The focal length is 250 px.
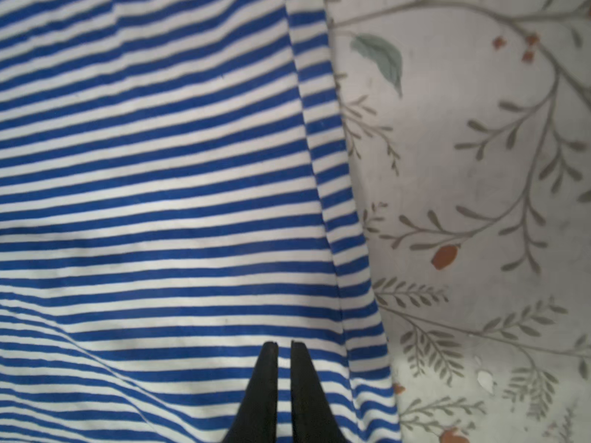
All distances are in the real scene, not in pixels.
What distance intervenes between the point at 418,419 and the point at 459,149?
11.2 cm

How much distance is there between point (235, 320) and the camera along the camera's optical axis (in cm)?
12.4

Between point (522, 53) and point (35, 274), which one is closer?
point (522, 53)

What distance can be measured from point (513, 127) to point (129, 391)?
219 mm

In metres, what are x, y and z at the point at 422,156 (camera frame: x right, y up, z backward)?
(0.050, 0.024, -0.100)

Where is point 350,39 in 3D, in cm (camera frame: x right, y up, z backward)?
(2.1, 6.7, -9.7)

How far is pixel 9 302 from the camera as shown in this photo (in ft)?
0.47

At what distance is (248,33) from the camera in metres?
0.10

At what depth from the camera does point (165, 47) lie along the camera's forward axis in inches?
4.25

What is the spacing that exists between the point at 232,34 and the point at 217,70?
0.58 inches

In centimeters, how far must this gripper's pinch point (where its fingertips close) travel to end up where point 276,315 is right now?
2.6

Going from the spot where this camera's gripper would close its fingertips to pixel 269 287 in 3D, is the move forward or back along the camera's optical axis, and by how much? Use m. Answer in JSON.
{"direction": "forward", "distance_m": 0.023}

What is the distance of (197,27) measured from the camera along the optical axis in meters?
0.10

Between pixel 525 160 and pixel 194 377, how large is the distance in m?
0.17

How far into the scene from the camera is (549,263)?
0.323 ft

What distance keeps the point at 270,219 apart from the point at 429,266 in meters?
0.07

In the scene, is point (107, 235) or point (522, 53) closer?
point (522, 53)

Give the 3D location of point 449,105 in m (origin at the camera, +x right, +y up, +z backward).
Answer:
(0.058, 0.041, -0.095)

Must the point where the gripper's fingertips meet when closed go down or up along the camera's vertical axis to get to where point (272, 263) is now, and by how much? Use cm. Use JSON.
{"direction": "up", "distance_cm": 3.0}

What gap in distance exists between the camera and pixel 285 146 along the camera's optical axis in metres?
0.11

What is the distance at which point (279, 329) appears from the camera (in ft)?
0.40

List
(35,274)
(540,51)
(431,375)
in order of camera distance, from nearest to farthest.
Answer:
(540,51) < (431,375) < (35,274)

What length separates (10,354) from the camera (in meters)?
0.15

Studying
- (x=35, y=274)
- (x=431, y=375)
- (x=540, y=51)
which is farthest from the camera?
(x=35, y=274)

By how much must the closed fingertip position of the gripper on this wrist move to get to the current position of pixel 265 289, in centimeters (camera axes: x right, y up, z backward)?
(-0.9, 1.8, -2.4)

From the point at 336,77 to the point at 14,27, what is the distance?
0.545 feet
